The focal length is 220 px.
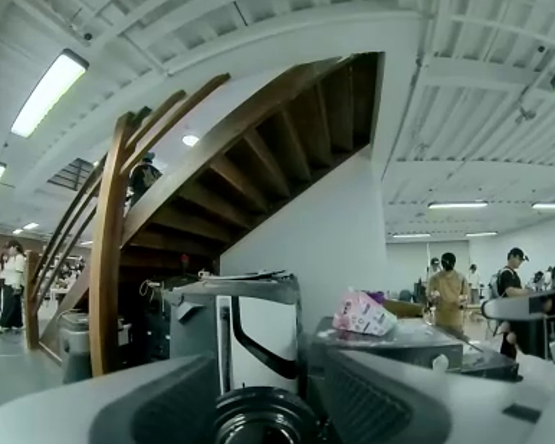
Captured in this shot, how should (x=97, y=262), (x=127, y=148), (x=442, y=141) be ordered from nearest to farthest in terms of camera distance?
(x=97, y=262)
(x=127, y=148)
(x=442, y=141)

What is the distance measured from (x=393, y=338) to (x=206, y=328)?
83.3 centimetres

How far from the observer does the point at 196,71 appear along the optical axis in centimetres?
121.0

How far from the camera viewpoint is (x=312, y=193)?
2322 mm

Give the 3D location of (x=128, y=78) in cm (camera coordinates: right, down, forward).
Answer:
(-117.5, -121.0, 140.6)

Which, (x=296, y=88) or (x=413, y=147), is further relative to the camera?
(x=413, y=147)

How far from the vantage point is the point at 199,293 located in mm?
978

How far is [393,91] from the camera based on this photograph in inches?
53.51

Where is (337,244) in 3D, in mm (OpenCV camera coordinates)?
(613, 230, 2182)

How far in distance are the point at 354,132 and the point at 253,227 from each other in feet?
4.809

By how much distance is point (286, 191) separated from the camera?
7.196ft

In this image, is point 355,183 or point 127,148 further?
point 355,183

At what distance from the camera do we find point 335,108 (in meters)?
1.621

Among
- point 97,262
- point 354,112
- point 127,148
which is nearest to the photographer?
point 97,262

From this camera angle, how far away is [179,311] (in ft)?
3.122

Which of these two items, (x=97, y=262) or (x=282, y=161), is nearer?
(x=97, y=262)

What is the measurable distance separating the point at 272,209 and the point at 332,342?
1762 millimetres

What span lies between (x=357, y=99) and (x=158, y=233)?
198.6 cm

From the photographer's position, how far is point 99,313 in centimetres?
108.2

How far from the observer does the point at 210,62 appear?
3.812ft

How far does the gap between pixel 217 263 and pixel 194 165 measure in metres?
1.491

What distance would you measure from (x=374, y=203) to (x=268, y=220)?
114.8 cm

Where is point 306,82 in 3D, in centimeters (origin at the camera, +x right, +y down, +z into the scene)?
(17.4, -80.8, 116.4)
